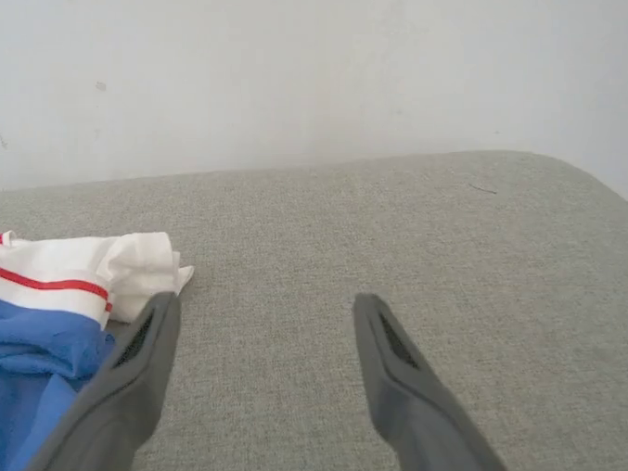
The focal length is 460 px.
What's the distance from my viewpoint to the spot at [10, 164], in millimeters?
about 481 mm
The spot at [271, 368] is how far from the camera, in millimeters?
about 210 mm
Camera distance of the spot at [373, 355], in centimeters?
about 9.3 cm
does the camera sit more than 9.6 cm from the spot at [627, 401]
yes
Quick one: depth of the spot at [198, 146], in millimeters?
about 502 mm
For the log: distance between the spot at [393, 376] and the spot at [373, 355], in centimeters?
about 0.8 cm
